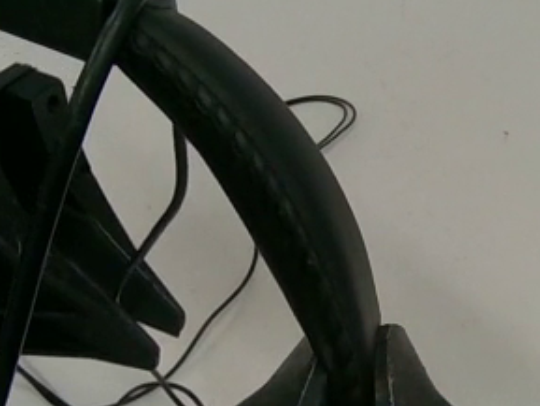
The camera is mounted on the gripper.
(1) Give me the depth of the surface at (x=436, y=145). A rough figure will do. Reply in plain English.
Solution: 25 inches or so.
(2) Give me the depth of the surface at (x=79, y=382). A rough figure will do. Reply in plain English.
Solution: 22 inches or so.
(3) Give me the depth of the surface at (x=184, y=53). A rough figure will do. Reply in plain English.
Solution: 4 inches or so.
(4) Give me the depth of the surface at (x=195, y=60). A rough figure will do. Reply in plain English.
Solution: 4 inches or so.
